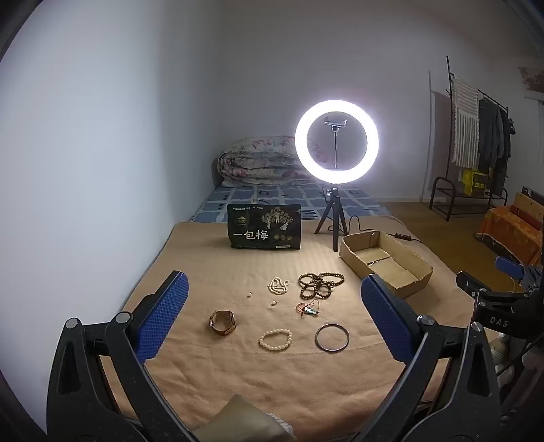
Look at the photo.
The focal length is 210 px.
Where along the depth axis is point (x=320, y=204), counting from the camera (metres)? ~1.102 m.
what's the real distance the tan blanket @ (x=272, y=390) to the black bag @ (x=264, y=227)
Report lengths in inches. ~18.8 in.
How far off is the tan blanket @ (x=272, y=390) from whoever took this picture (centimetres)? ~25.8 cm.
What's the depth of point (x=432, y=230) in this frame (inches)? ~55.3 in.
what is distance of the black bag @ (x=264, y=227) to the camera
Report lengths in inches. ~26.1 in.
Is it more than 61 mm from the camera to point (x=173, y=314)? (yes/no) Yes.
